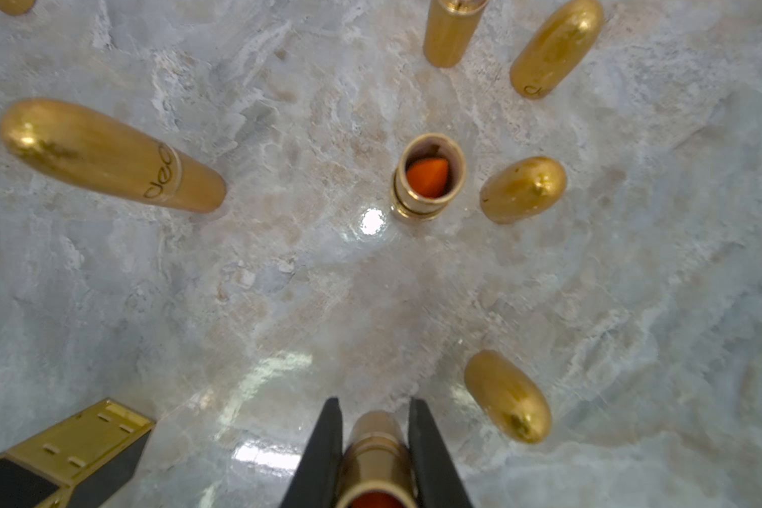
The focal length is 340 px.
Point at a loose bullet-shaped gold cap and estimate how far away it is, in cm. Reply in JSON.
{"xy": [506, 395], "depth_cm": 10.3}
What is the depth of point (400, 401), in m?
0.134
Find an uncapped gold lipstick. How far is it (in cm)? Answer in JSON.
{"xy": [375, 460], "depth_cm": 7.0}
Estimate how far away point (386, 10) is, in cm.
14.8
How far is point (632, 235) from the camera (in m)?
0.138
